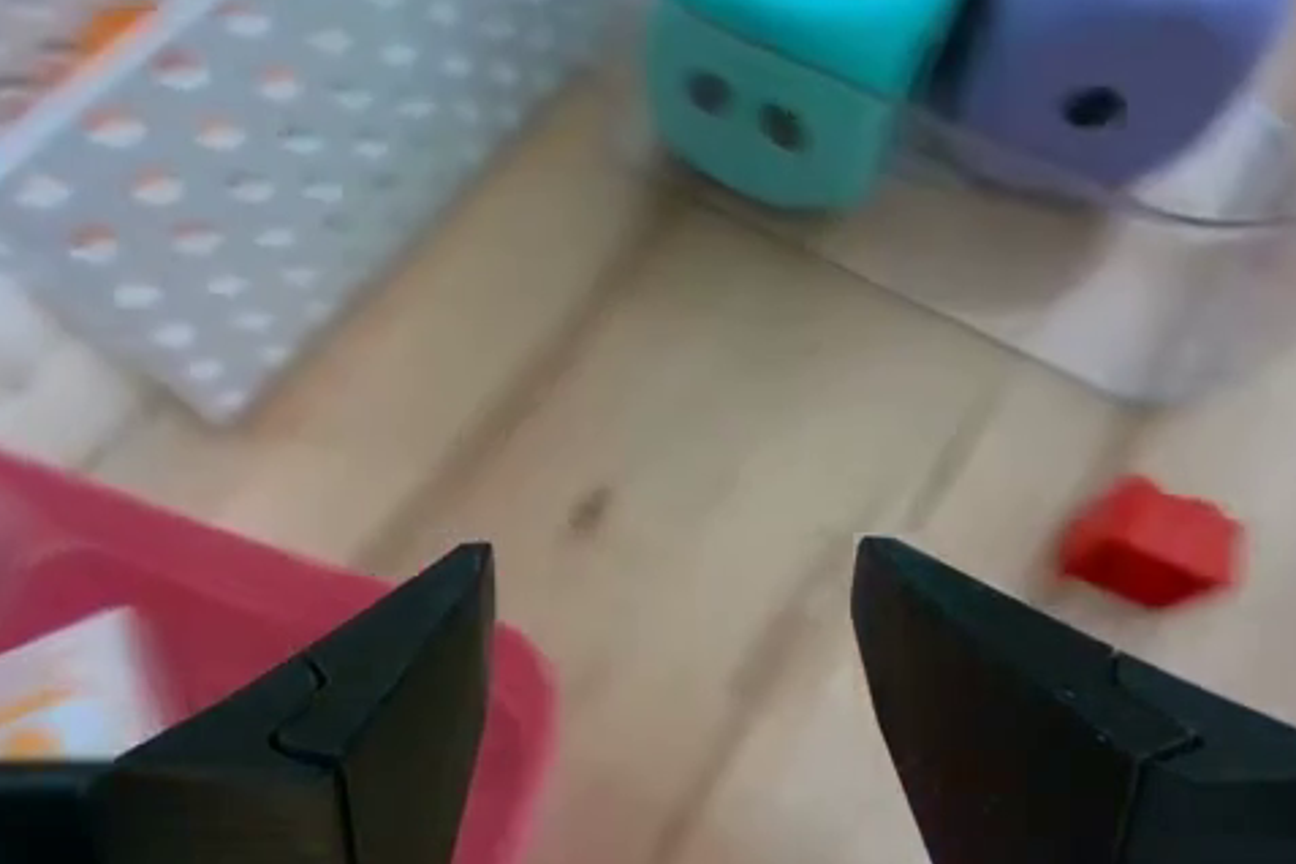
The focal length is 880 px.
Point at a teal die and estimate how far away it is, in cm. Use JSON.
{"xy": [805, 6], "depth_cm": 24.0}
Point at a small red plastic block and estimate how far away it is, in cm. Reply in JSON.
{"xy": [1150, 544], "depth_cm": 22.6}
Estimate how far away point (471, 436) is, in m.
0.28
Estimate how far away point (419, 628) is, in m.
0.08
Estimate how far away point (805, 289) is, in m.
0.30
